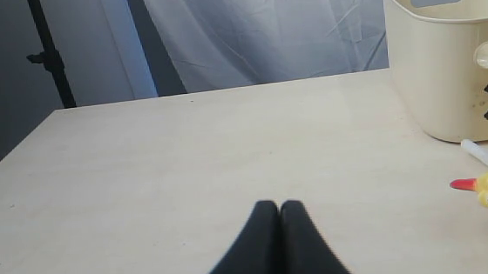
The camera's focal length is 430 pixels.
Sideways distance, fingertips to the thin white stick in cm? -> 20 right
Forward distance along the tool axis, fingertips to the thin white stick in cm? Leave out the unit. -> 31
